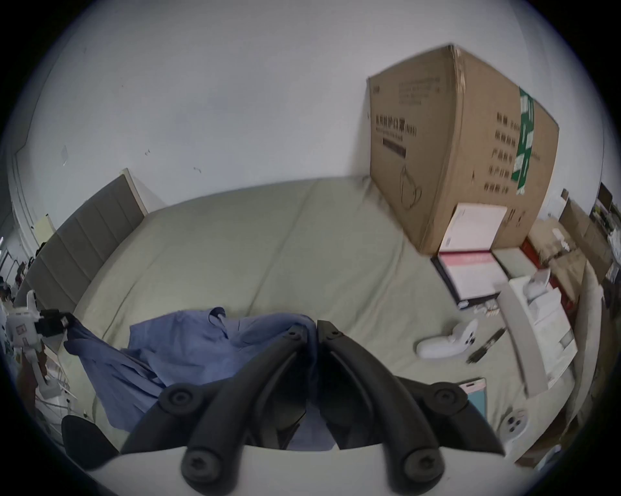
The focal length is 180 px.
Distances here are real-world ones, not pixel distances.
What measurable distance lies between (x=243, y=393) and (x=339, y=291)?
1.139 ft

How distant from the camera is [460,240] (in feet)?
1.25

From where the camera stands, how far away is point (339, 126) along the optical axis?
2.392ft

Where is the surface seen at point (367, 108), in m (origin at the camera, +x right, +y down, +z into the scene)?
(0.265, -0.646, 0.663)

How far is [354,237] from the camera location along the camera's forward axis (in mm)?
507

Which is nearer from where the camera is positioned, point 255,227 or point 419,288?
point 419,288

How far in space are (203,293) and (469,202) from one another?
68.3 cm

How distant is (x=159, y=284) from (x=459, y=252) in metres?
0.89

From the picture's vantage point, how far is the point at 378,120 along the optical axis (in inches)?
23.77

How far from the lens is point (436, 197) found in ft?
1.12

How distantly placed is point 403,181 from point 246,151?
72.8 cm

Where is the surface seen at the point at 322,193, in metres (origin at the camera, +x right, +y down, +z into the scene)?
(0.049, -0.225, 0.736)

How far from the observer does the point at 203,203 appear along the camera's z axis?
2.794ft

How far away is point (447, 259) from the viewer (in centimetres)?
39.3

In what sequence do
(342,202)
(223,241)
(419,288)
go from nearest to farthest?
(419,288), (223,241), (342,202)

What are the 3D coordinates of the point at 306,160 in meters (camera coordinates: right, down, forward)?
(-0.020, -0.431, 0.841)

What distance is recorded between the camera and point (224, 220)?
0.67 meters

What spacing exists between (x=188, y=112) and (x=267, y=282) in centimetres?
94.5

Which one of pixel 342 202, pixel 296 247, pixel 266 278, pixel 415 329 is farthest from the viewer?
pixel 342 202

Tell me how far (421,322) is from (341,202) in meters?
0.50

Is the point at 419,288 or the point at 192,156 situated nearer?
the point at 419,288

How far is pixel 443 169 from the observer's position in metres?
0.30
